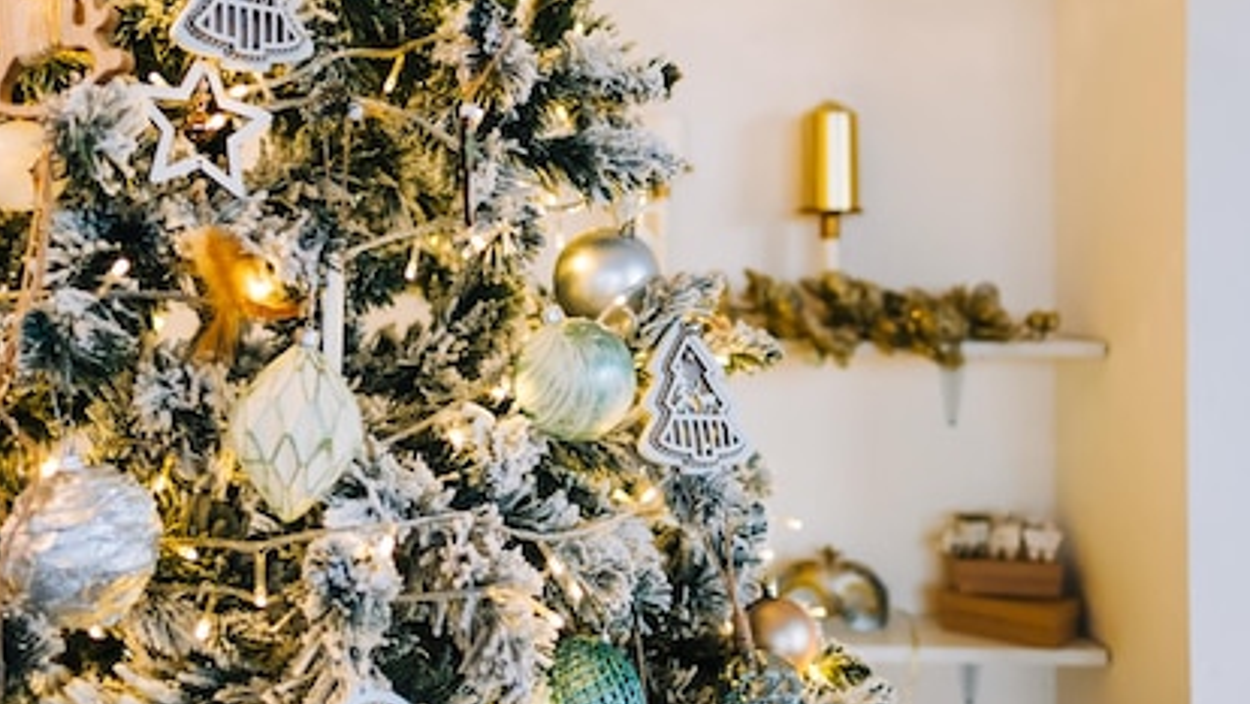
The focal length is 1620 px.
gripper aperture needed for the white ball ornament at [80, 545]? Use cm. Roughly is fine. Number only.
8
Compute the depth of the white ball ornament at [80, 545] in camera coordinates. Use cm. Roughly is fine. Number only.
82
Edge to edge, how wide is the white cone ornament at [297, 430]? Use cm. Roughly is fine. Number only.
7
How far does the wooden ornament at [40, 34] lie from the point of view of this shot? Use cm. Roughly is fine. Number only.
91
